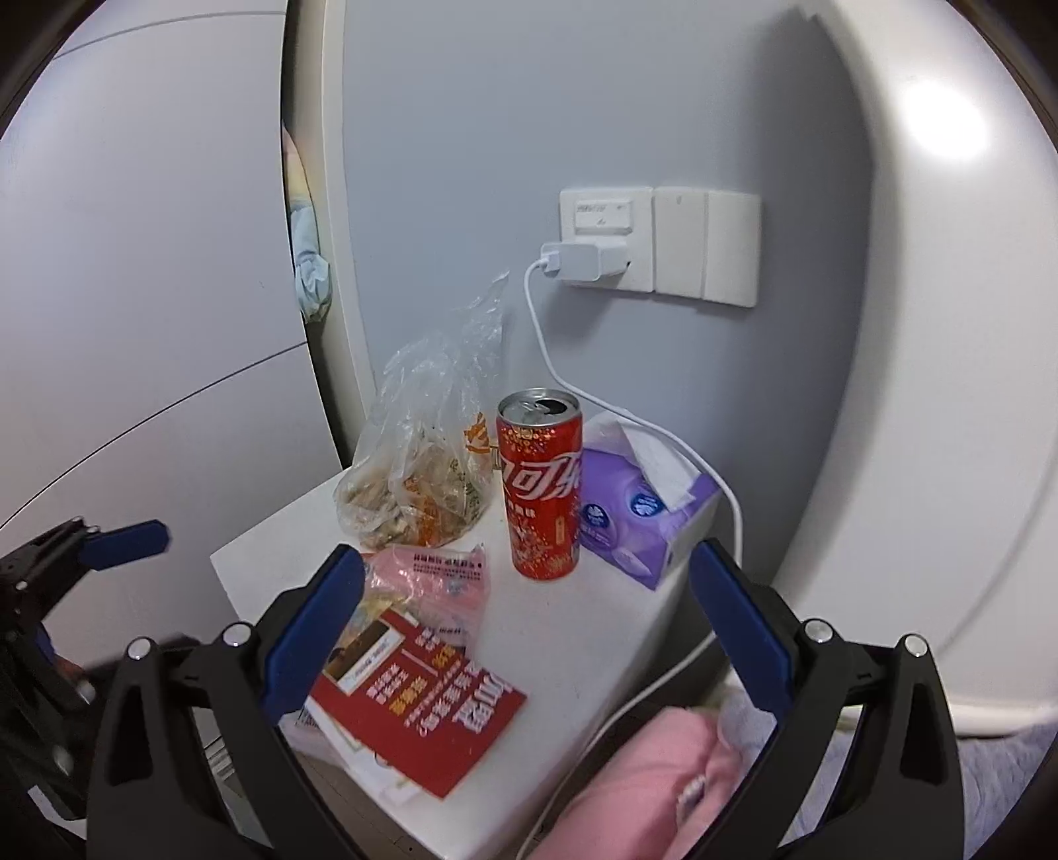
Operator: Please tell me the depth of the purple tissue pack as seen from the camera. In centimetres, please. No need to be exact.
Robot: 29 cm.
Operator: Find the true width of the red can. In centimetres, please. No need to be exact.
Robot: 5 cm.
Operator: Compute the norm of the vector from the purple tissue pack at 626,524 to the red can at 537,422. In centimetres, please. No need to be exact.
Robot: 11 cm.
